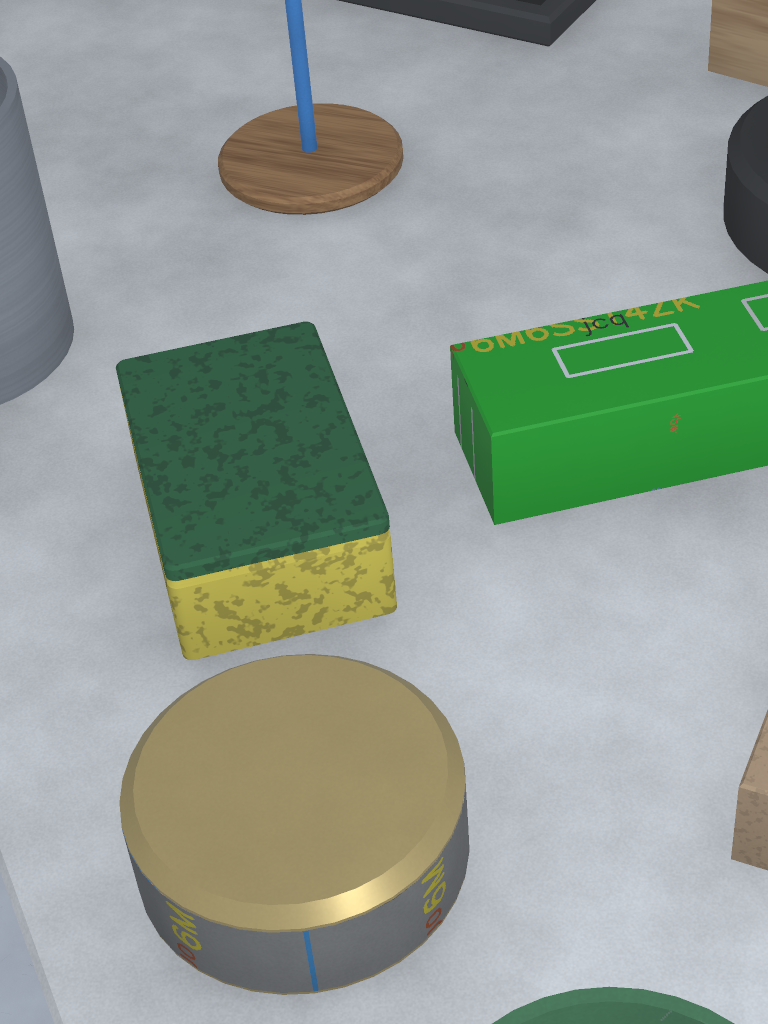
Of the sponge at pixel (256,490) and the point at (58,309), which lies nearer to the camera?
sponge at pixel (256,490)
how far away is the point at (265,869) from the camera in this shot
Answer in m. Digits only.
0.410
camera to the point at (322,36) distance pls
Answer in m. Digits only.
0.776
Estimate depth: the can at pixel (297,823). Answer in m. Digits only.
0.419
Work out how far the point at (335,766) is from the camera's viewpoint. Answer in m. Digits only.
0.431
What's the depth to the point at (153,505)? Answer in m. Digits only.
0.499
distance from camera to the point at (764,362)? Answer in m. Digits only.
0.531
